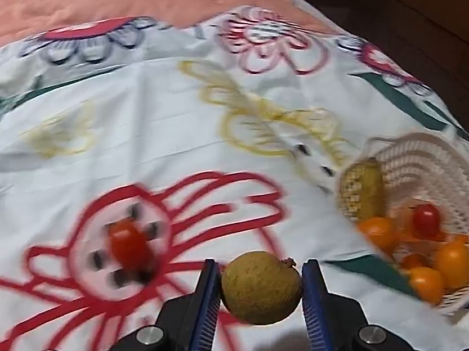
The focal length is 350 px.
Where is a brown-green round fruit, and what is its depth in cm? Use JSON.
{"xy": [260, 286], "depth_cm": 10.8}
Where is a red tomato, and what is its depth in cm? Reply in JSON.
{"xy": [425, 217], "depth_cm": 27.3}
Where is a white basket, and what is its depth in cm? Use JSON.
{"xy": [419, 164], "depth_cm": 35.9}
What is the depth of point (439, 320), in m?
0.170
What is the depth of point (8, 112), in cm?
27.3
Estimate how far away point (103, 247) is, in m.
0.197
